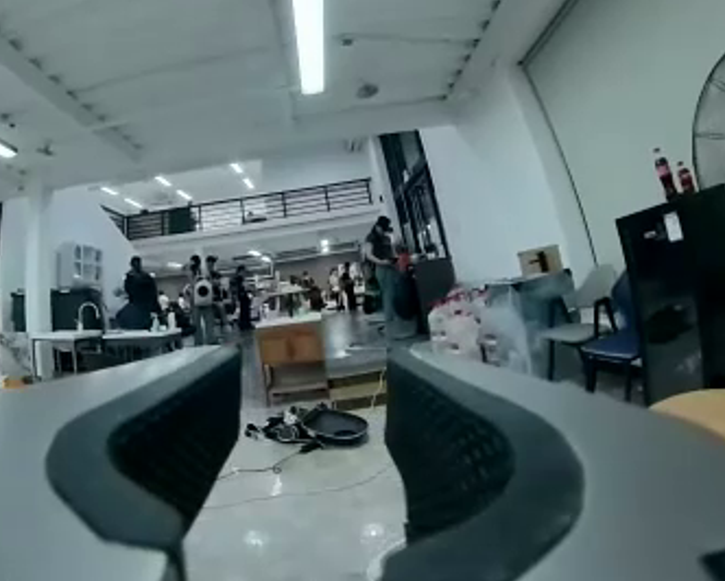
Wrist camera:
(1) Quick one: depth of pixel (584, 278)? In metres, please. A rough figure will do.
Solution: ~2.4 metres
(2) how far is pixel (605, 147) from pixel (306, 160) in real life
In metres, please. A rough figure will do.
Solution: ~4.5 metres
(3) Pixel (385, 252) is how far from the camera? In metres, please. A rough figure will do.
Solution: ~4.1 metres
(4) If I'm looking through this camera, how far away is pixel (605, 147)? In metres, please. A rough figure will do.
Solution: ~2.0 metres
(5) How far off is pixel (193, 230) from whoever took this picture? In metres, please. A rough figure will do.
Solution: ~4.8 metres
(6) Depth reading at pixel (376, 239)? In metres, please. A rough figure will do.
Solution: ~4.3 metres
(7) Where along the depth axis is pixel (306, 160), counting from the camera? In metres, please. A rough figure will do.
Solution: ~5.3 metres
